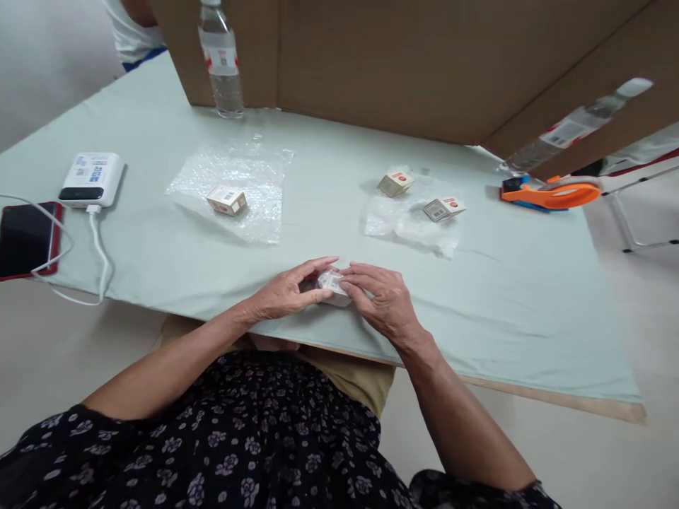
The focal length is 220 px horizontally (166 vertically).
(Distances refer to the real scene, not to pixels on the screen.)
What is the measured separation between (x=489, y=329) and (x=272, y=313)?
36.5 cm

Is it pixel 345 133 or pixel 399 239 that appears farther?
pixel 345 133

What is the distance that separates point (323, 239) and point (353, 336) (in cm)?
21.7

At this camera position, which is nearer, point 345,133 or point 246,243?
point 246,243

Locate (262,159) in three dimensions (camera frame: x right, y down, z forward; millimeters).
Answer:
(-167, -268, 456)

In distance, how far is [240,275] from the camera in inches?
13.08

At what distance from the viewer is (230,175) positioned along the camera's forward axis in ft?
1.37

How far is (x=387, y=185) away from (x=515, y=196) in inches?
12.05

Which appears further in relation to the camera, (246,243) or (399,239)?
(399,239)

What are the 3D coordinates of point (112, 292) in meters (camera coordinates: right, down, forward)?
(-0.339, 0.074, 0.277)

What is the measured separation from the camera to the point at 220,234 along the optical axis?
0.35 metres

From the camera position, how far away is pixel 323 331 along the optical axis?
0.34 meters

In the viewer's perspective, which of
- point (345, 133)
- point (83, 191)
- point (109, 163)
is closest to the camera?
point (83, 191)

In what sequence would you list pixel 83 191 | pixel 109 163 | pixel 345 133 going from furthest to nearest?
pixel 345 133
pixel 109 163
pixel 83 191

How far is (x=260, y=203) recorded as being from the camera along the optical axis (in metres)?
0.40

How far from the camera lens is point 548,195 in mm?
575

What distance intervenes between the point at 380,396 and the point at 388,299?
275mm

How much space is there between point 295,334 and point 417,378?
0.540 feet

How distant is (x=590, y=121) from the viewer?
502 millimetres

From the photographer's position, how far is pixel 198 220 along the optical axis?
14.04 inches

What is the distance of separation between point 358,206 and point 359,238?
0.10 m

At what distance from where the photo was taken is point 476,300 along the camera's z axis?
0.44 metres

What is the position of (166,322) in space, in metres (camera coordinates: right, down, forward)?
(-0.354, 0.185, 0.399)
